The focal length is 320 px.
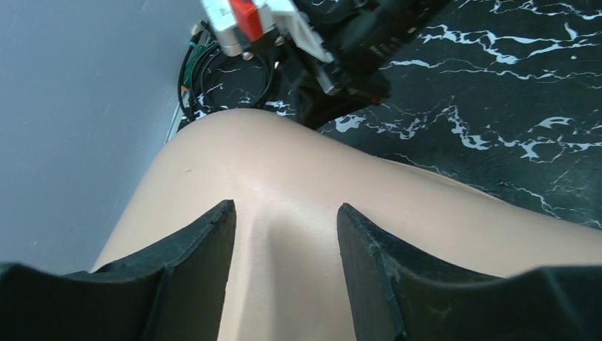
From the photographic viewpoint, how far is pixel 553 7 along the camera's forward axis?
369mm

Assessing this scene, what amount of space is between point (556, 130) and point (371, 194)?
0.949 feet

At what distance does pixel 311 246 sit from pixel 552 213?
0.931ft

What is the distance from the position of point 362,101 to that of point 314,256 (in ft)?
0.490

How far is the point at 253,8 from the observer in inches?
6.32

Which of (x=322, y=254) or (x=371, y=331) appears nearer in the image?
(x=371, y=331)

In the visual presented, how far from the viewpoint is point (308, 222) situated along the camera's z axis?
0.525ft

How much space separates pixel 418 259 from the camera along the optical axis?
83 mm

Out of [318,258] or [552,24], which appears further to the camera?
[552,24]

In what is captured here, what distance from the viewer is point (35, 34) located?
0.369m

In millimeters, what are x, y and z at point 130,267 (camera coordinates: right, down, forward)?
(-40, 23, 73)

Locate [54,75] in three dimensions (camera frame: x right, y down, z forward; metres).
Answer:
(-0.314, -0.120, 0.393)

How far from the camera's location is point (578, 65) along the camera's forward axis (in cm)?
34.3

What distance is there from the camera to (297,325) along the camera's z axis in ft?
0.506

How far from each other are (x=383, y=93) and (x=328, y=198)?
0.441 feet

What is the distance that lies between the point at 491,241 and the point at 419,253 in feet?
0.235

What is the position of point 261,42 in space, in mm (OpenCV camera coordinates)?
(-22, -71, 178)

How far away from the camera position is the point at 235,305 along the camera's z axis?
15.9 centimetres

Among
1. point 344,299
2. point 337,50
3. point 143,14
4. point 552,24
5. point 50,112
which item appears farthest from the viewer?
point 143,14

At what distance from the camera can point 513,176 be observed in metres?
0.335

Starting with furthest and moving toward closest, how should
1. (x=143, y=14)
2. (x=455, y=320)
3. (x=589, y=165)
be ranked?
(x=143, y=14)
(x=589, y=165)
(x=455, y=320)

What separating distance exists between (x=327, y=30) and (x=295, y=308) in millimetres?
177

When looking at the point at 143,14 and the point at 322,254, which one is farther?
the point at 143,14
